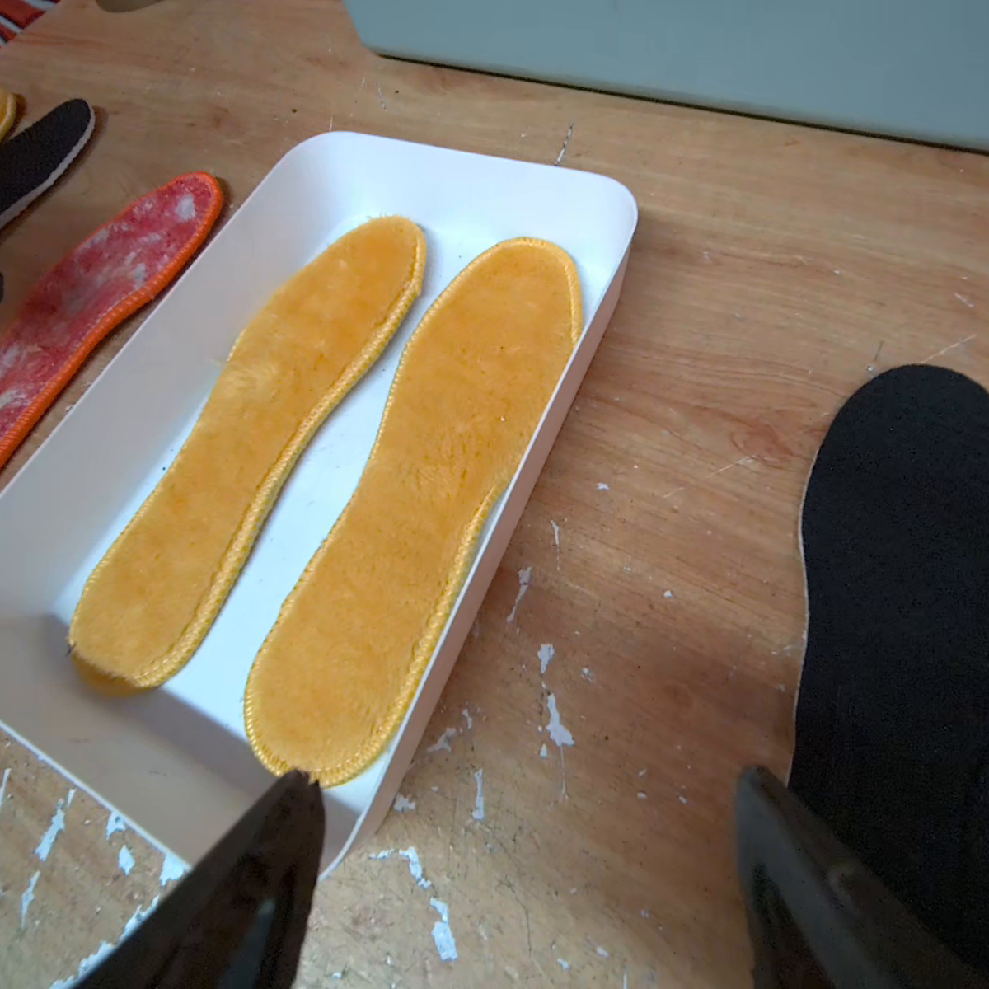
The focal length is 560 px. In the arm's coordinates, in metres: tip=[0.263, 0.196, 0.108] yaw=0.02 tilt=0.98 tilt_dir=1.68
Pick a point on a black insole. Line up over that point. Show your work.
Black insole: pixel (932, 685)
Going straight down, the gripper lands at: (564, 806)
Error right in the image ≈ 0.117 m
Error up in the image ≈ 0.032 m
Image right, in the arm's axes = (cos(yaw), sin(yaw)) = (cos(0.02), sin(0.02)) = (1.000, 0.020)
Image up, in the arm's axes = (-sin(yaw), cos(yaw)) = (-0.020, 1.000)
Move = error right · image right + error up · image up = 0.117 · (1.000, 0.020) + 0.032 · (-0.020, 1.000) = (0.116, 0.034) m
Target = tip + move = (0.263, 0.196) + (0.116, 0.034) = (0.379, 0.230) m
Length of the move = √(0.116² + 0.034²) = 0.121 m
Lined up already (within 0.02 m)? 0.121 ≥ 0.02, so no
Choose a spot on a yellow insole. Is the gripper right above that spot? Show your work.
Yellow insole: pixel (322, 327)
Going straight down, the gripper lands at: (564, 806)
Error right in the image ≈ -0.108 m
Error up in the image ≈ 0.185 m
Image right, in the arm's axes = (cos(yaw), sin(yaw)) = (cos(0.02), sin(0.02)) = (1.000, 0.020)
Image up, in the arm's axes = (-sin(yaw), cos(yaw)) = (-0.020, 1.000)
Move = error right · image right + error up · image up = -0.108 · (1.000, 0.020) + 0.185 · (-0.020, 1.000) = (-0.112, 0.183) m
Target = tip + move = (0.263, 0.196) + (-0.112, 0.183) = (0.151, 0.379) m
Length of the move = √((-0.112)² + 0.183²) = 0.215 m
Lined up (within 0.02 m)? 0.215 ≥ 0.02, so no
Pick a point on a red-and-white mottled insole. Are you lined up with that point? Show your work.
Red-and-white mottled insole: pixel (114, 273)
Going straight down, the gripper lands at: (564, 806)
Error right in the image ≈ -0.249 m
Error up in the image ≈ 0.247 m
Image right, in the arm's axes = (cos(yaw), sin(yaw)) = (cos(0.02), sin(0.02)) = (1.000, 0.020)
Image up, in the arm's axes = (-sin(yaw), cos(yaw)) = (-0.020, 1.000)
Move = error right · image right + error up · image up = -0.249 · (1.000, 0.020) + 0.247 · (-0.020, 1.000) = (-0.254, 0.242) m
Target = tip + move = (0.263, 0.196) + (-0.254, 0.242) = (0.009, 0.438) m
Length of the move = √((-0.254)² + 0.242²) = 0.351 m
Lined up (within 0.02 m)? 0.351 ≥ 0.02, so no
